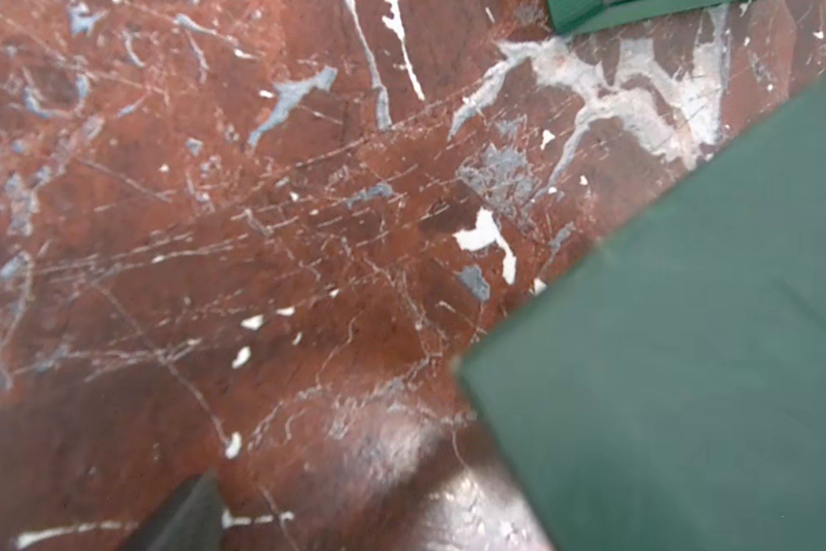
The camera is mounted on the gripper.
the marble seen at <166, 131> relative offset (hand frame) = 0.05 meters left; 0.05 meters up; 0.03 meters forward
